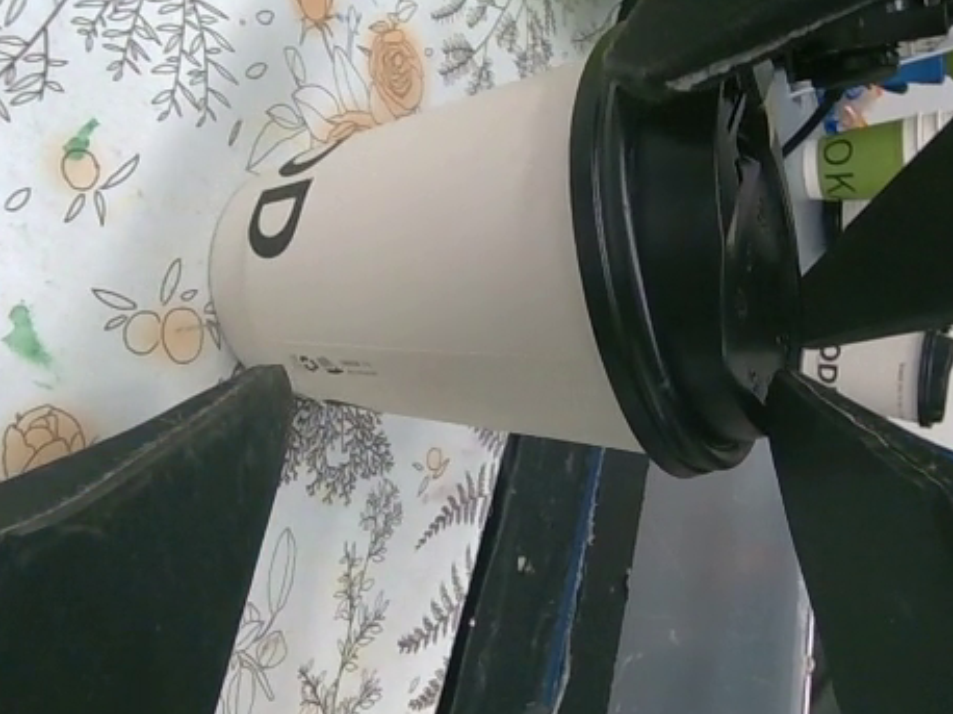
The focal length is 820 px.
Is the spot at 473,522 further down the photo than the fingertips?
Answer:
Yes
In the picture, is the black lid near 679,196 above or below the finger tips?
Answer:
Above
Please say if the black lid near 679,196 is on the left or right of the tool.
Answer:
Right
